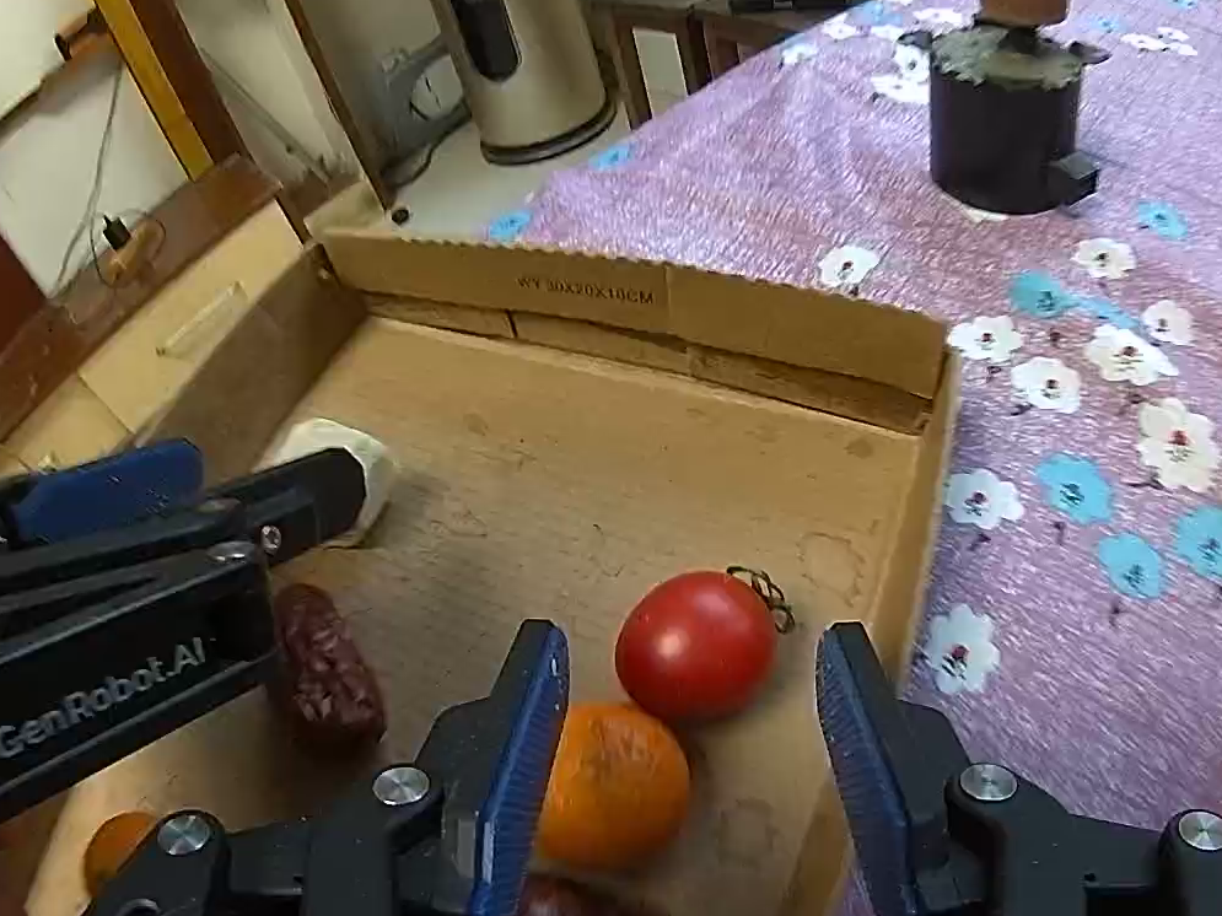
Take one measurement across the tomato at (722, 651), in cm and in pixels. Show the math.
True size ≈ 3.0 cm
Edge pixels: (635, 608), (770, 675)
Apparent size = √((770 − 635)² + (675 − 608)²) = 151 px
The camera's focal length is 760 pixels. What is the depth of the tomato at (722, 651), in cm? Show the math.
Depth = focal length × true size ÷ apparent size = 760 × 3.0 ÷ 151 = 15.1 cm
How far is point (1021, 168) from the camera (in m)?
0.23
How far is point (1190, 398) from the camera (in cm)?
17.7
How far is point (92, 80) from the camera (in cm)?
120.7
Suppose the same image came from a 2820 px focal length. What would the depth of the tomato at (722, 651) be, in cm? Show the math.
Depth = focal length × true size ÷ apparent size = 2820 × 3.0 ÷ 151 = 56.0 cm
